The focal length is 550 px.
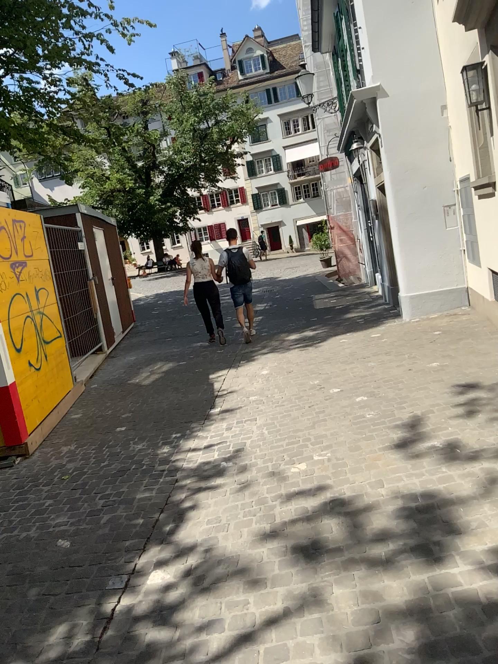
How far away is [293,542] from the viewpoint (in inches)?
102

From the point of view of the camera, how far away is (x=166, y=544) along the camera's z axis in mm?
2855

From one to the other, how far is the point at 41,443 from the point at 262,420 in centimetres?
197

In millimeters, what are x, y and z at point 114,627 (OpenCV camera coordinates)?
(-561, 1229, 2289)

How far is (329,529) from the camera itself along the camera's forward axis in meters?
2.62

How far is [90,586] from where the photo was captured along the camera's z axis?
103 inches

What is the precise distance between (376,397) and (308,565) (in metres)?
2.12

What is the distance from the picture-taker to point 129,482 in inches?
148

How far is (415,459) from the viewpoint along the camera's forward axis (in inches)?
122

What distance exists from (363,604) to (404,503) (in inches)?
28.3

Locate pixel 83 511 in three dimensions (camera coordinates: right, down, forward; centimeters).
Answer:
(-103, 112, 343)

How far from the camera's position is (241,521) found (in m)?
2.91

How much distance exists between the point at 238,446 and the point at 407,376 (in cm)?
157

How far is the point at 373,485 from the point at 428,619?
41.4 inches

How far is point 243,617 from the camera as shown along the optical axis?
215cm

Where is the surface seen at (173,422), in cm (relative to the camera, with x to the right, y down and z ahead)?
(-67, 82, 491)

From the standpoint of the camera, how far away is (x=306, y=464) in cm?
343
